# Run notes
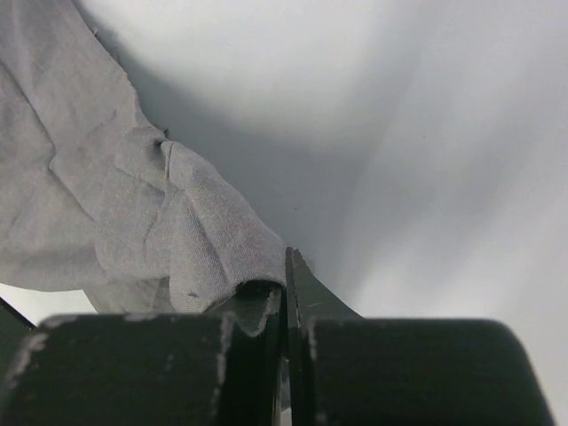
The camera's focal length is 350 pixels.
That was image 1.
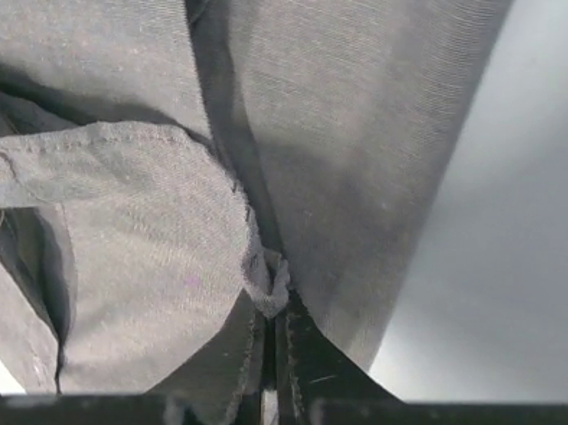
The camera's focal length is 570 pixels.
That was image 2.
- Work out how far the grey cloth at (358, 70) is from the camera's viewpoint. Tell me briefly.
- Its depth is about 12.8 cm.
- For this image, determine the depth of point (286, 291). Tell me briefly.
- Maybe 14.0 cm.
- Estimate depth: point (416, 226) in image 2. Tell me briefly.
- I'd estimate 13.8 cm.
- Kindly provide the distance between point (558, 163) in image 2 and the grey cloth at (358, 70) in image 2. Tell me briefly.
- It comes to 4.7 cm.
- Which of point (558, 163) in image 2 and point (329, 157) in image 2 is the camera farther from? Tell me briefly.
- point (329, 157) in image 2
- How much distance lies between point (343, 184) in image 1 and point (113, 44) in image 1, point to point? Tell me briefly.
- About 27.1 cm, straight-line.
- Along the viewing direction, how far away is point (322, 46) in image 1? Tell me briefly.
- 27.8 cm or so.
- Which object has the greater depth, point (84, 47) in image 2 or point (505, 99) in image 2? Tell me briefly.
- It's point (84, 47) in image 2.
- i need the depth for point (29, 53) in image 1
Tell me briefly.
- The depth is 30.8 cm.
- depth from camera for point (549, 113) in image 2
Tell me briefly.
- Looks like 11.4 cm.
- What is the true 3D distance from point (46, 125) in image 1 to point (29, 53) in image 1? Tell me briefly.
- They're about 6.5 cm apart.
